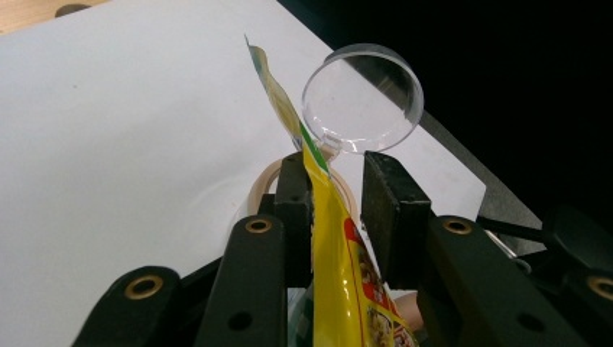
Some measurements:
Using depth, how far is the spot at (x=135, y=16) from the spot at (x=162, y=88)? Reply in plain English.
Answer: The 3D distance between the spot at (x=135, y=16) and the spot at (x=162, y=88) comes to 0.102 meters.
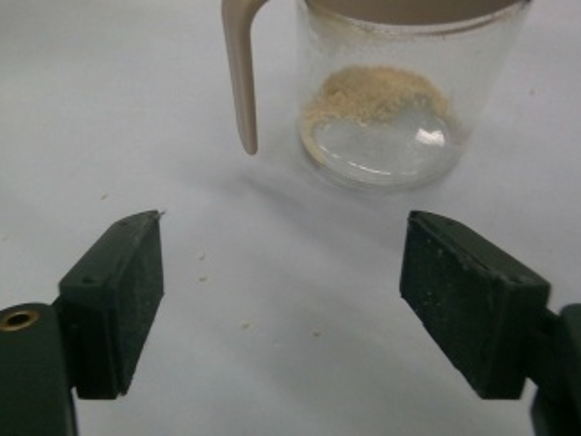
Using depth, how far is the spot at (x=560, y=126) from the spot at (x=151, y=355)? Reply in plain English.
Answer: The 3D distance between the spot at (x=560, y=126) and the spot at (x=151, y=355) comes to 0.205 meters.
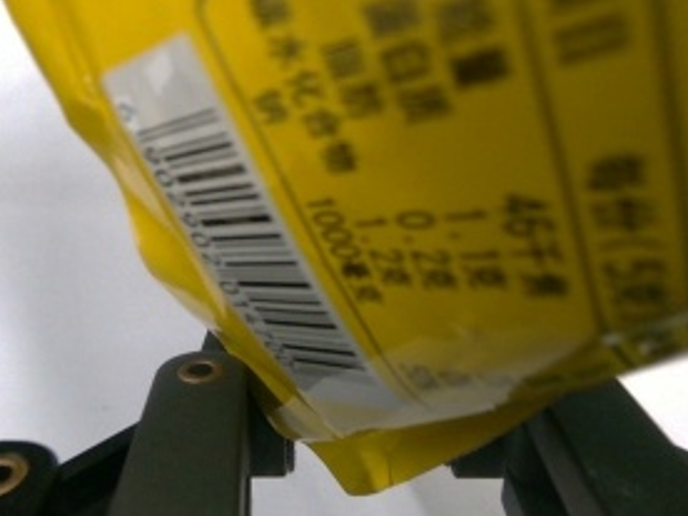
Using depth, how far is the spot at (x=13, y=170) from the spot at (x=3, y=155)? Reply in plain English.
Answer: The 3D distance between the spot at (x=13, y=170) and the spot at (x=3, y=155) comes to 0.012 meters.
